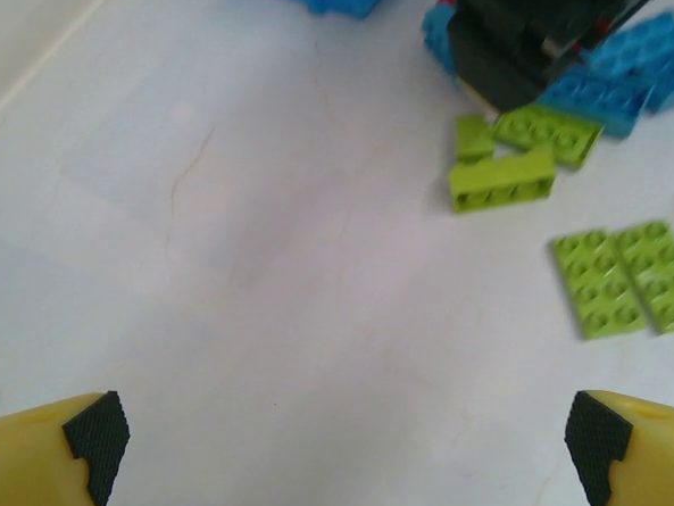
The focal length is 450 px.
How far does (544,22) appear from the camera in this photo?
0.597 ft

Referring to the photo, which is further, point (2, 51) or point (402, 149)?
point (2, 51)

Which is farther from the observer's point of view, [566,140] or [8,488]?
[566,140]

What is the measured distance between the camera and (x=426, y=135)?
0.343m

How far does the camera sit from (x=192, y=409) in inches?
12.44

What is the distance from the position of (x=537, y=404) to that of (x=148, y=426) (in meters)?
0.262

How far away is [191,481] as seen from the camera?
29.8cm

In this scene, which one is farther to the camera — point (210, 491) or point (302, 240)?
point (302, 240)

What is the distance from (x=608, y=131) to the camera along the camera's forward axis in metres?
0.295

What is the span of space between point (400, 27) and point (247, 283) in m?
0.259

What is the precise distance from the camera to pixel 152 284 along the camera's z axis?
0.365m

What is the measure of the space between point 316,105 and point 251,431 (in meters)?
0.265

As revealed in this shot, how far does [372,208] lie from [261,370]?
141 millimetres

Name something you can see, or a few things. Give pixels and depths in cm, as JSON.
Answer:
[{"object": "green plates", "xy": [632, 278], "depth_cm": 26.1}]

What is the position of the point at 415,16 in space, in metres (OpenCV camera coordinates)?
(0.069, -0.209, 0.390)

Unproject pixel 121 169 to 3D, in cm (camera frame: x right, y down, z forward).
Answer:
(-20.7, -7.9, 42.4)

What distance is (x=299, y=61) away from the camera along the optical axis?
0.409 meters

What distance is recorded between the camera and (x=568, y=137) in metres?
0.298
